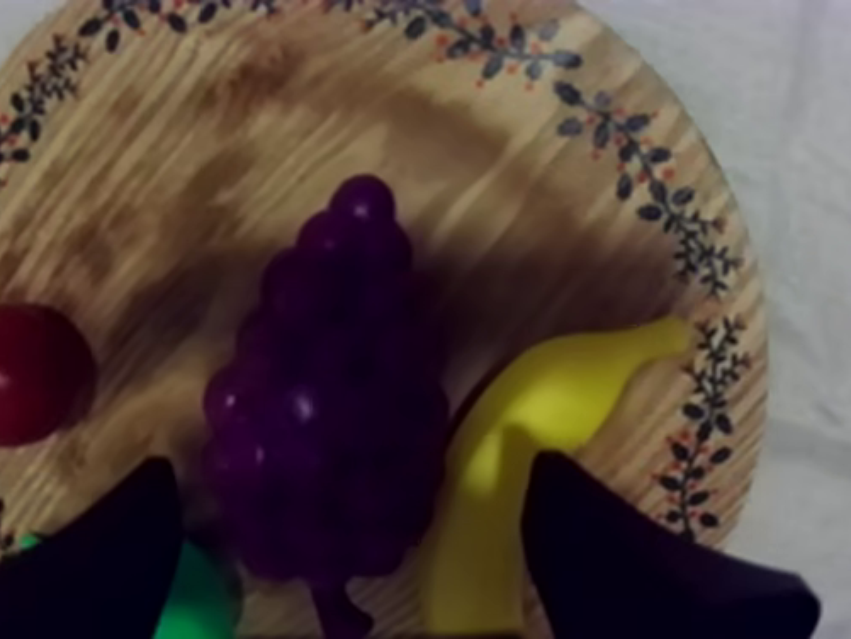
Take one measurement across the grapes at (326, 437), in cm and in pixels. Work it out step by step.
True size ≈ 10.0 cm
Edges: (258, 576), (412, 263)
Size in pixels = √((412 - 258)² + (576 - 263)²) = 349 px
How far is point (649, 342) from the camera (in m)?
0.180
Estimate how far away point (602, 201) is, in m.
0.186
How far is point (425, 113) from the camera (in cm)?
19.3
